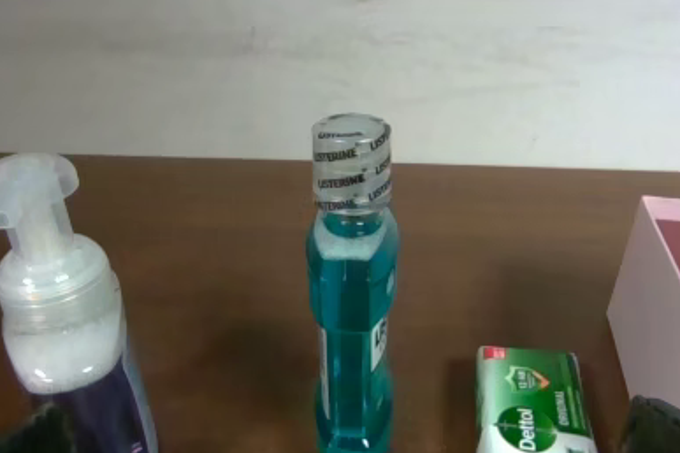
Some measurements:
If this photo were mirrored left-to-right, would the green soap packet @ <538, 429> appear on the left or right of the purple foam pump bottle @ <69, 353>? left
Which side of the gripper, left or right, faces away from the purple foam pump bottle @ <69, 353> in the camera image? right
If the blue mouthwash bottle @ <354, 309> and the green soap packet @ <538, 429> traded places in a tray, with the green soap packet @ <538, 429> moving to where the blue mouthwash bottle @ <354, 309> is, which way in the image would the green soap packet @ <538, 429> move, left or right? left
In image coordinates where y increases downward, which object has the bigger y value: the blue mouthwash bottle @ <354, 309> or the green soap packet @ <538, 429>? the green soap packet
